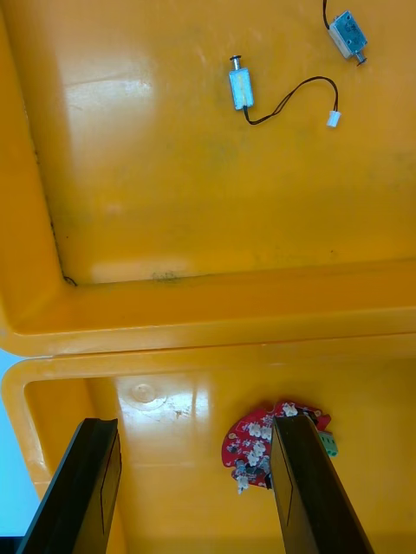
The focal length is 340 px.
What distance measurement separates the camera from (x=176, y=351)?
0.626 feet

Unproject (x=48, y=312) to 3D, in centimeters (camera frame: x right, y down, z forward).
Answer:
(-9.7, 2.8, 21.8)

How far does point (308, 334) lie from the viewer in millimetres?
183

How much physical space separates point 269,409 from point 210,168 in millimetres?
195

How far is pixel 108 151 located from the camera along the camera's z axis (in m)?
0.222

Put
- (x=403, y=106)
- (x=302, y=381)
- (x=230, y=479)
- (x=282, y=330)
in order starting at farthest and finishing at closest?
(x=230, y=479) > (x=302, y=381) > (x=403, y=106) > (x=282, y=330)

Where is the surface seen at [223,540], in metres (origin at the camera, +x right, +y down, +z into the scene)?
(0.023, 0.265, 0.327)

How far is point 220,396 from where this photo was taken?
0.904ft

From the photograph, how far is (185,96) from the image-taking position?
209mm

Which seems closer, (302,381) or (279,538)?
(302,381)

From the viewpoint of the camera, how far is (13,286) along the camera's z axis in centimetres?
20.0

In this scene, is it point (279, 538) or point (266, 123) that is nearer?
point (266, 123)

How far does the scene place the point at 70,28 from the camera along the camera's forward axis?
0.201m

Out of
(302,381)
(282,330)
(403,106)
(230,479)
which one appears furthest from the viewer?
(230,479)

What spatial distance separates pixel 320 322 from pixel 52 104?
0.687 ft

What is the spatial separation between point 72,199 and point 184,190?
77 millimetres

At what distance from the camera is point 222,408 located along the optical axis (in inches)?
10.98

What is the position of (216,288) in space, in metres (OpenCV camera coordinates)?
(0.011, 0.013, 0.224)

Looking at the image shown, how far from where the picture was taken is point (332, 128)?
8.27 inches

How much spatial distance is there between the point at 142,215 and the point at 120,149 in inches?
1.76

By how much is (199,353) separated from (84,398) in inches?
5.43

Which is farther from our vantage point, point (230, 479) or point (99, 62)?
point (230, 479)

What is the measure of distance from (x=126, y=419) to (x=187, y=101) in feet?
0.824
